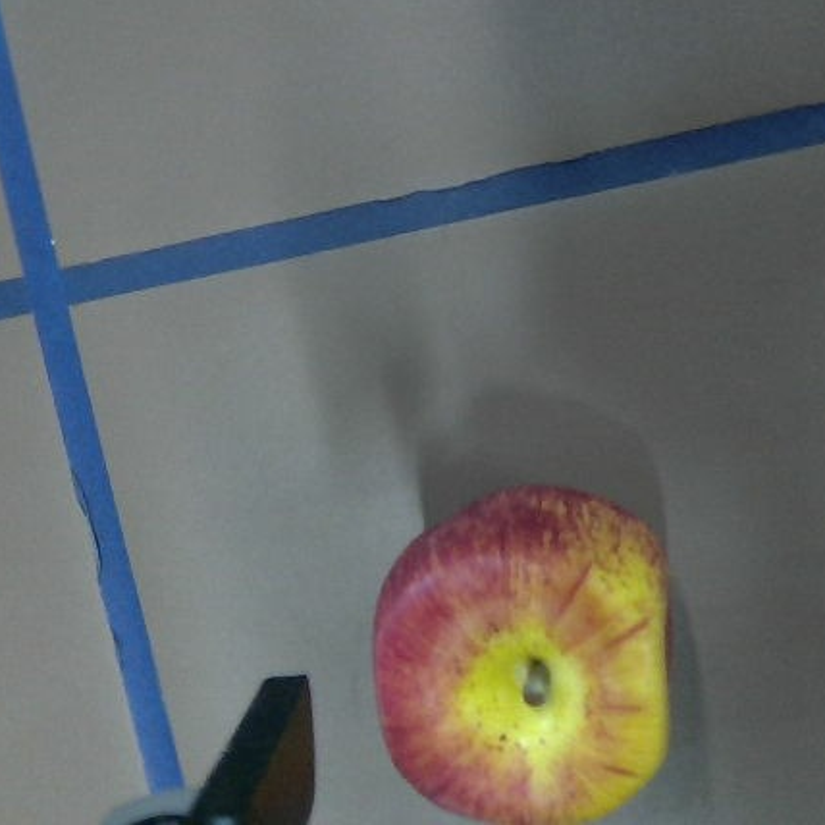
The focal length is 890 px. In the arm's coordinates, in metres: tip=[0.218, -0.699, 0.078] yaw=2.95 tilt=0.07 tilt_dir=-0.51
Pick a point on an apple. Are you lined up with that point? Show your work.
Apple: at (521, 623)
Where the gripper would land: (587, 634)
Offset right in the image ~ -0.014 m
Offset up in the image ~ 0.002 m
Image right, in the arm's axes = (cos(yaw), sin(yaw)) = (cos(2.95), sin(2.95)) = (-0.982, 0.190)
Image up, in the arm's axes = (-sin(yaw), cos(yaw)) = (-0.190, -0.982)
Move = offset right * image right + offset up * image up = -0.014 * (-0.982, 0.190) + 0.002 * (-0.190, -0.982) = (0.013, -0.005) m
Target = tip + move = (0.218, -0.699) + (0.013, -0.005) = (0.231, -0.704) m
Distance to move = sqrt(0.013**2 + (-0.005)**2) = 0.014 m
Lined up (within 0.02 m)? 0.014 < 0.02, so yes
